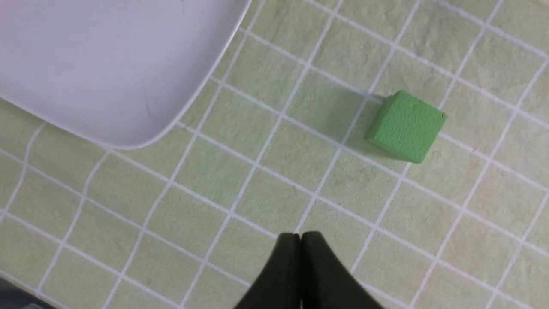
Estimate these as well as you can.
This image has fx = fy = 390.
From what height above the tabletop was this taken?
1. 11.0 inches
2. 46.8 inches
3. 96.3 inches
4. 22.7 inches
1
